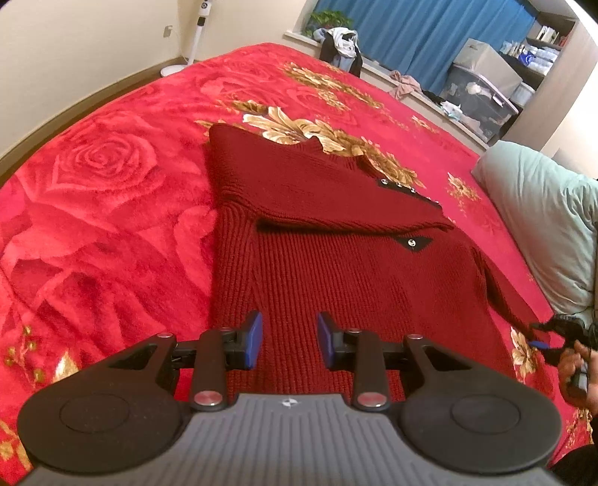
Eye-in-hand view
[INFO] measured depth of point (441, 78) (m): 1.94
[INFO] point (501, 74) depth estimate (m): 1.48
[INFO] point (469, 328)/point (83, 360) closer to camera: point (83, 360)
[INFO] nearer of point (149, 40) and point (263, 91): point (263, 91)
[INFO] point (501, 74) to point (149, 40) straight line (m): 2.66
